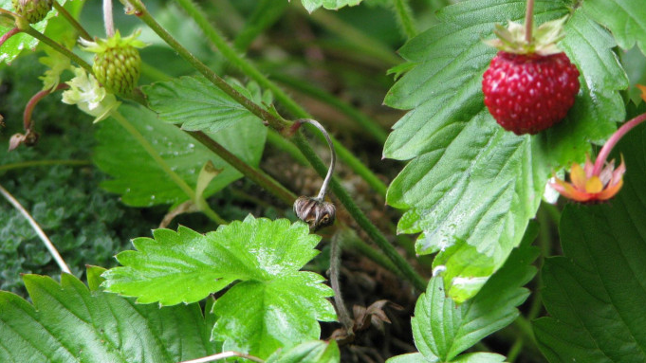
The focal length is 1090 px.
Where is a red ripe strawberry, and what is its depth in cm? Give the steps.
Location: (529, 81)
Edges: (524, 134), (541, 27)
Span in the image = sqrt((541 - 524)**2 + (134 - 27)**2) = 108 px
Actual span ~ 1.4 cm
Distance from the camera = focal length * actual span / span in the image = 1090 * 1.4 / 108 = 14.1 cm
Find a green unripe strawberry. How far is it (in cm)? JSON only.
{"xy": [117, 62], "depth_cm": 15.0}
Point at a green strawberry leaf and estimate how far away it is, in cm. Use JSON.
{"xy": [472, 150], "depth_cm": 15.7}
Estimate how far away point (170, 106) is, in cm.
16.5
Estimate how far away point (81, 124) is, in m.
0.22
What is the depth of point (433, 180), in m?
0.16
